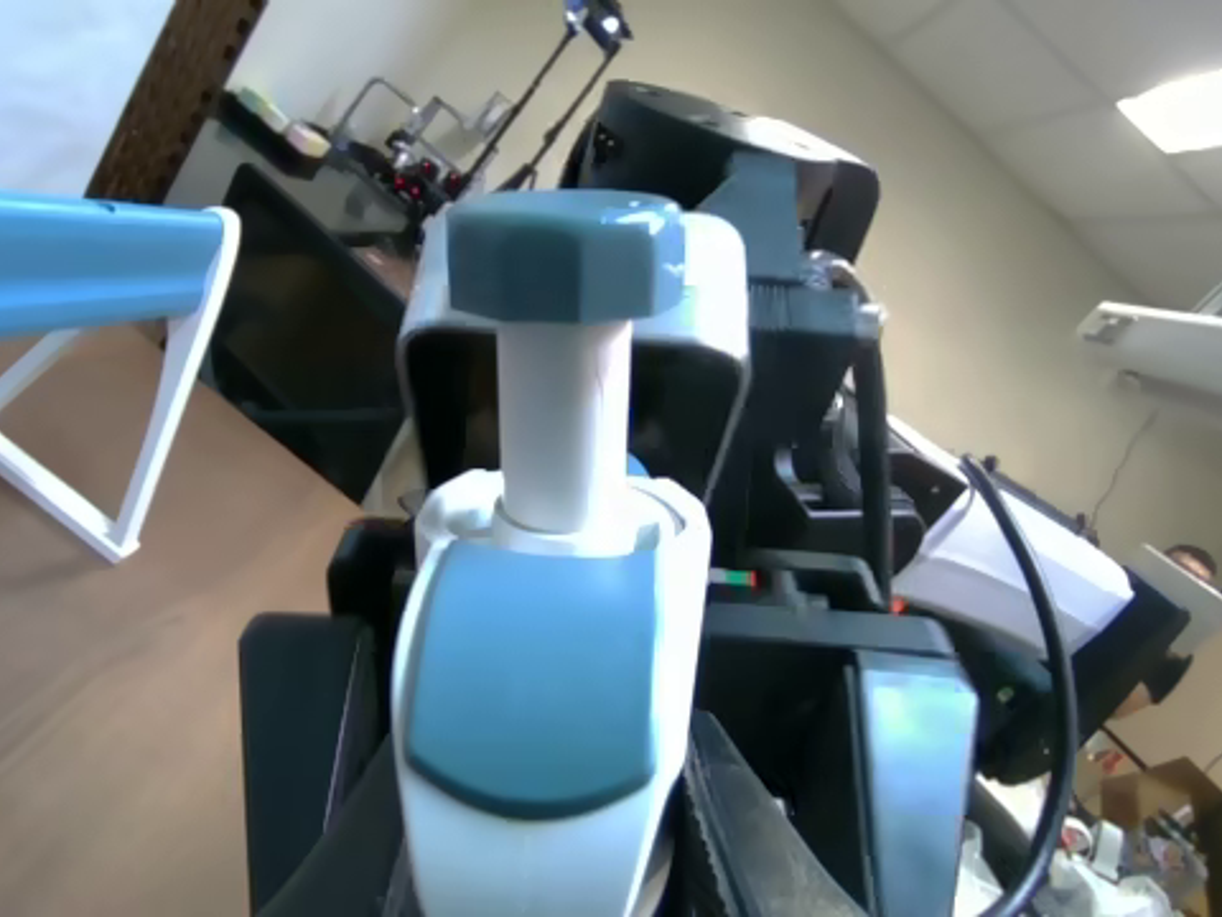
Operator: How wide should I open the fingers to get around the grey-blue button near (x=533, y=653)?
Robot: approx. 1.9 cm
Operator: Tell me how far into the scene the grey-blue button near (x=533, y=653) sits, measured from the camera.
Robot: approx. 6.8 cm
